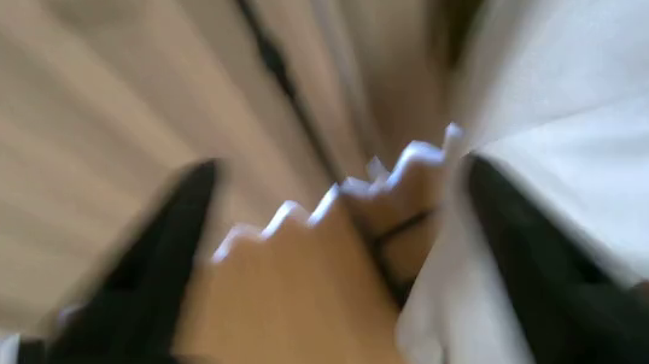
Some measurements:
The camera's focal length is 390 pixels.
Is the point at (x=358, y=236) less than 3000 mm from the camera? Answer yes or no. Yes.
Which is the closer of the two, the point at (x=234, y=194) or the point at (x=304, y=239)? The point at (x=234, y=194).
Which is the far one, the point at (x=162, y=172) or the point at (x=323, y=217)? The point at (x=323, y=217).
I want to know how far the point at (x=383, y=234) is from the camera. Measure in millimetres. 1094 mm.
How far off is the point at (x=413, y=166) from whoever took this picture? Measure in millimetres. 1120 mm.
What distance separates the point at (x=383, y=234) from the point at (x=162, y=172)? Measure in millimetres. 599 mm.
